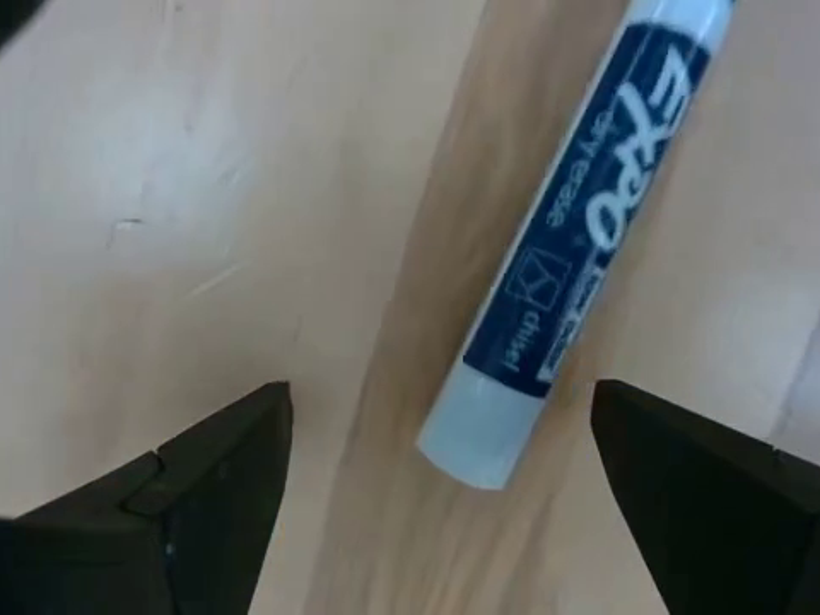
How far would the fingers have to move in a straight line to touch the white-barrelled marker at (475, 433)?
~0.3 inches.

